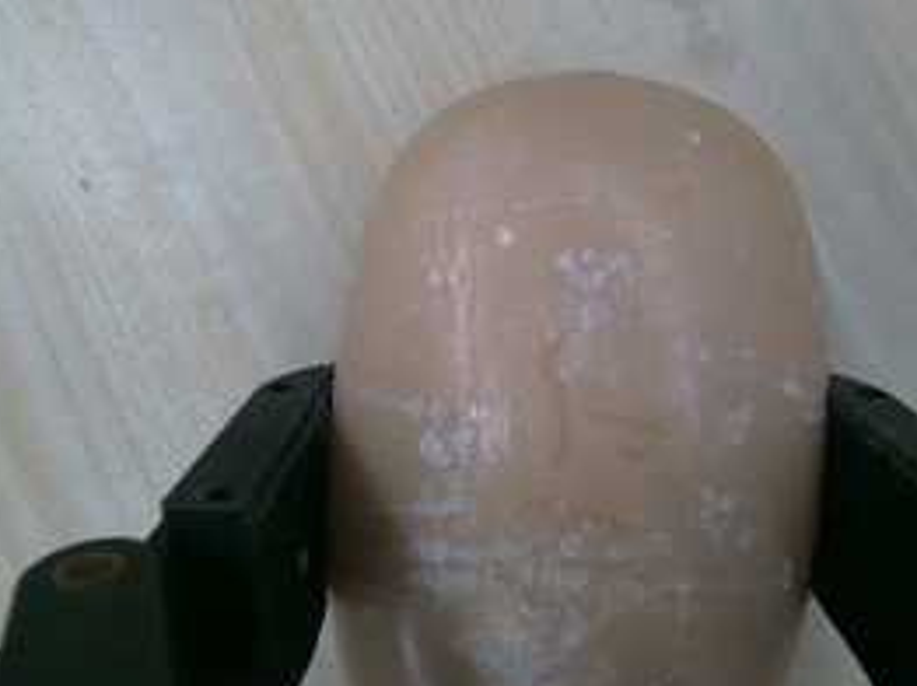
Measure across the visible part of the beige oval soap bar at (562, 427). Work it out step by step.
Real size: about 5.2 cm
Edge pixels: (334, 427), (820, 427)
Size in the image = 820 - 334 = 486 px
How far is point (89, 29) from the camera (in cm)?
11.2
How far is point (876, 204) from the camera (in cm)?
11.4
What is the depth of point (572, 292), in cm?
7.3
